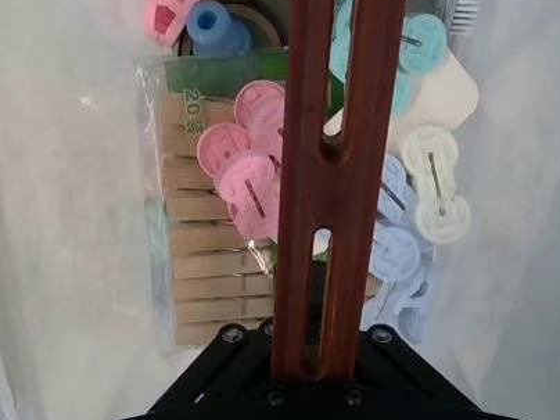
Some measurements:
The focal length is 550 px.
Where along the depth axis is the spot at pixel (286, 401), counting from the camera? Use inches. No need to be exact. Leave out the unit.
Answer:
5
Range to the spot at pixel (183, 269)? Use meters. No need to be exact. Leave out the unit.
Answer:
0.29
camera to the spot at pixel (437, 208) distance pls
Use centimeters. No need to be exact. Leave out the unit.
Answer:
27
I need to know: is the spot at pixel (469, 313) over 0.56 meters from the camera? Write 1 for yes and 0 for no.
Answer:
0
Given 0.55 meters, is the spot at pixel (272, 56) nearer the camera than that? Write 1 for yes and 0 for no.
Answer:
1
